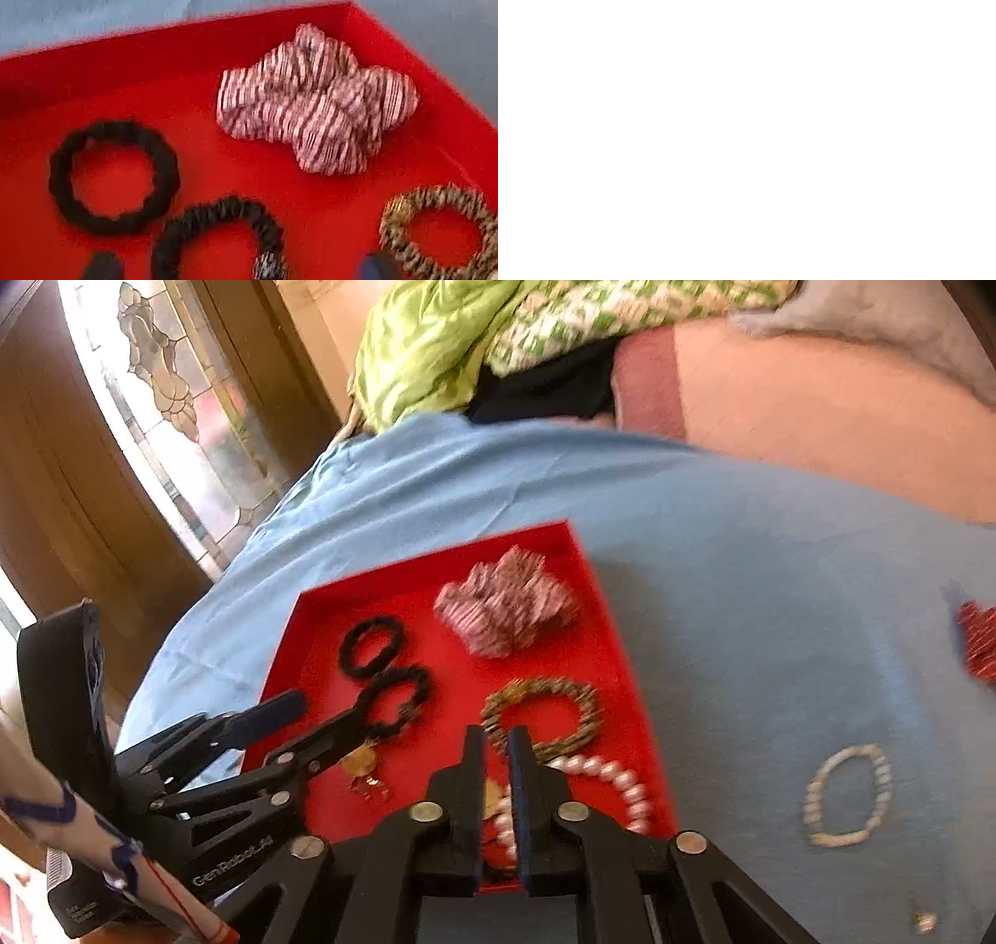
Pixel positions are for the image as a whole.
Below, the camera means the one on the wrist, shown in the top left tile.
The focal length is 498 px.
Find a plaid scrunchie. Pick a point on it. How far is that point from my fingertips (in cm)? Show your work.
Where the fingertips would meet: at (241, 261), depth ≈ 13.1 cm
Plaid scrunchie: at (316, 102), depth ≈ 21.3 cm
Ahead = object depth - fingertip depth = 21.3 - 13.1 = 8.2 cm
Right of the fingertips ≈ 3.2 cm
Down from the fingertips ≈ -4.8 cm
Distance = √(ahead² + right² + down²) = √(8.2² + 3.2² + (-4.8)²) = 10.0 cm
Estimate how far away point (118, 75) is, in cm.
23.5
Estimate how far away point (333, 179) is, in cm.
22.1
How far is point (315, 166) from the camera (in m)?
0.214
